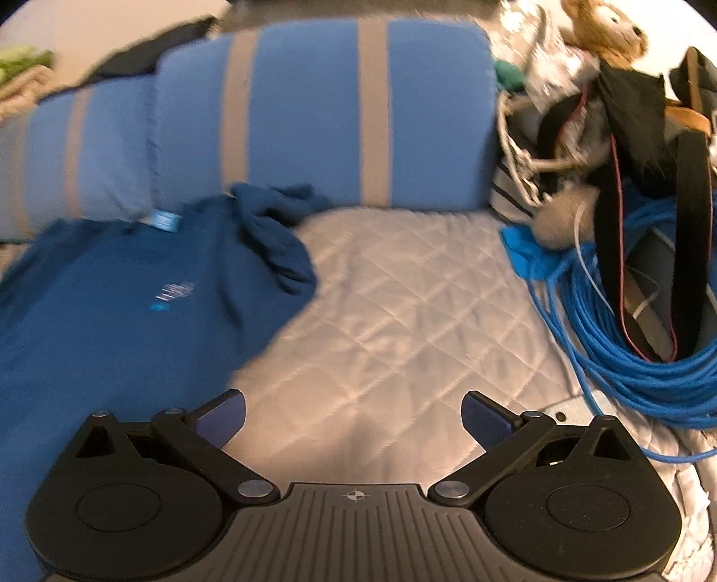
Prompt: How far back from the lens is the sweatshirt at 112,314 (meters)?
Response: About 0.326 m.

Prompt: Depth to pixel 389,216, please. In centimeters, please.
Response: That's 46.5 cm.

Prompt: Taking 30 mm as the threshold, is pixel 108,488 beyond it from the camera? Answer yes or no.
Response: yes

